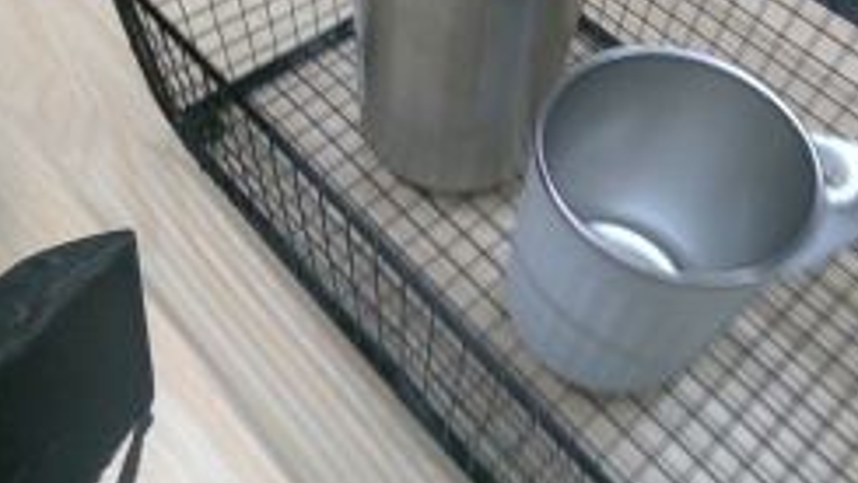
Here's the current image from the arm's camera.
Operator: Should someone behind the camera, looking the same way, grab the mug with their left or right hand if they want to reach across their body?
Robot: left
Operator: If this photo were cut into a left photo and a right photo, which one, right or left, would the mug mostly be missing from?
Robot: left
